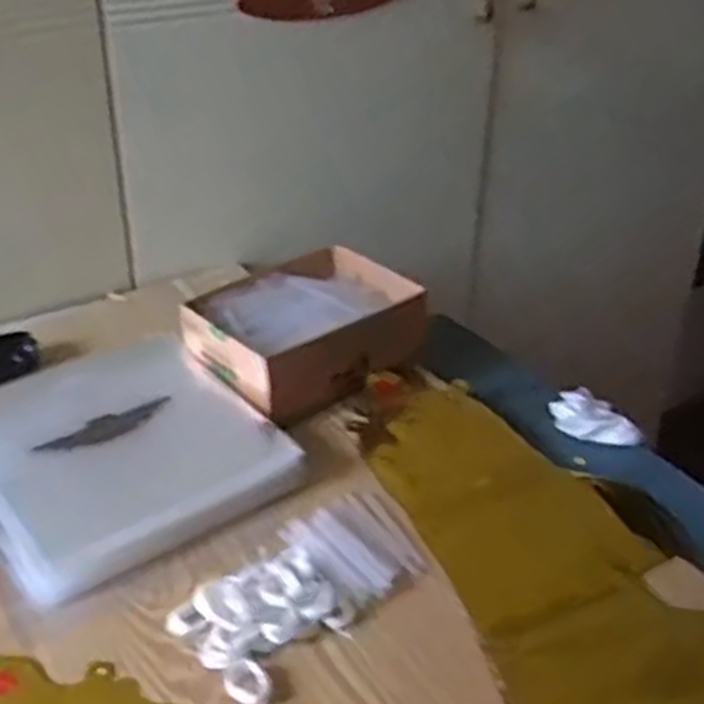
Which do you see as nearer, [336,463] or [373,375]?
[336,463]

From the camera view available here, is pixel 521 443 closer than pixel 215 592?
No

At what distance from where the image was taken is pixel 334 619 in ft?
1.952

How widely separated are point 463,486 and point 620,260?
59.1cm

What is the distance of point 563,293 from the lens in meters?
1.332

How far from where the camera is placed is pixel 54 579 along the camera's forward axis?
0.608m

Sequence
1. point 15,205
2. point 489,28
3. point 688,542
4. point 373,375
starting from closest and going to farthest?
point 688,542, point 373,375, point 15,205, point 489,28

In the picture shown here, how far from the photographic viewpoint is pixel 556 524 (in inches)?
28.97

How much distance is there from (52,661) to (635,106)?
2.843 feet

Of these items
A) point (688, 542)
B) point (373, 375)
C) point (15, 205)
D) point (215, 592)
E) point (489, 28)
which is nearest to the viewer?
point (215, 592)

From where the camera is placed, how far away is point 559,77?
1.134m

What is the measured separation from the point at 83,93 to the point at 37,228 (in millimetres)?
152

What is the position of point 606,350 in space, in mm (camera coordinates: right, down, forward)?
(370, -3, 1359)

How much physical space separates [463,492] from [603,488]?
111 mm

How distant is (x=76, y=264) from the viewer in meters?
0.958

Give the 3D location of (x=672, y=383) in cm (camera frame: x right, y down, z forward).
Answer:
(48.1, 4.7, 140.6)

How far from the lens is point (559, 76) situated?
1.133m

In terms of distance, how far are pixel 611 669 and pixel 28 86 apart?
2.323 feet

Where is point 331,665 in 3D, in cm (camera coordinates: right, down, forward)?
(-1.3, 19.3, 57.2)

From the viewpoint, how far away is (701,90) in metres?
1.000

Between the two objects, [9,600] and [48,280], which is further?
[48,280]

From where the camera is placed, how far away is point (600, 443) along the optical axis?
79.4 centimetres

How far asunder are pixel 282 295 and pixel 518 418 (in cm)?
23.3
